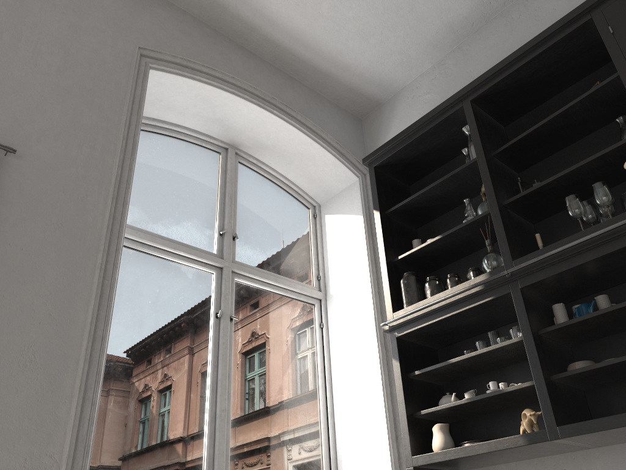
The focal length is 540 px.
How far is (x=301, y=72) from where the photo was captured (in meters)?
4.26

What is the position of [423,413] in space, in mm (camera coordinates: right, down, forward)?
(594, 929, 2902)

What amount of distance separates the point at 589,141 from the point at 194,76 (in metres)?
2.40

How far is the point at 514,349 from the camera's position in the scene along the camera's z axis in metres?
2.71

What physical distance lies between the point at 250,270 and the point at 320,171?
1076 millimetres

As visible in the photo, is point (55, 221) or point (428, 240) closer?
point (55, 221)

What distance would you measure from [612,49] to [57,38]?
2.85 meters

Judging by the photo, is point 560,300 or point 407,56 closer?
point 560,300

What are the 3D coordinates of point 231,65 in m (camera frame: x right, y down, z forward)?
(-0.58, -1.23, 3.83)

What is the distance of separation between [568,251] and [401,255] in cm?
110

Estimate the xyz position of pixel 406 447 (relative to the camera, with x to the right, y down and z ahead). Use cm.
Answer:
(49, 109, 285)

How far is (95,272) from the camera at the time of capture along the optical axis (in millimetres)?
2484

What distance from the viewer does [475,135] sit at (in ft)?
10.3

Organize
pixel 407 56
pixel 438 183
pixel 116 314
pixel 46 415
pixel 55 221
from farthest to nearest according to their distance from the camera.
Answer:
pixel 407 56 > pixel 438 183 > pixel 116 314 > pixel 55 221 > pixel 46 415

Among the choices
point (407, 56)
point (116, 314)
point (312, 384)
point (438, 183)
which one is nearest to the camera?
point (116, 314)

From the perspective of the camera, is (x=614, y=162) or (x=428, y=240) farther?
(x=428, y=240)

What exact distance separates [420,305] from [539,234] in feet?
2.43

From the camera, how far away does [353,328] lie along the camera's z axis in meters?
3.83

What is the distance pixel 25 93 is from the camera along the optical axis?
2.64 m

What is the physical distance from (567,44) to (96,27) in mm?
2638

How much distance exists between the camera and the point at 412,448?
2840mm

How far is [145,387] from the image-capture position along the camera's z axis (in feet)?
9.71

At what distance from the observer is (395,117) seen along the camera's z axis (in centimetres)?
441
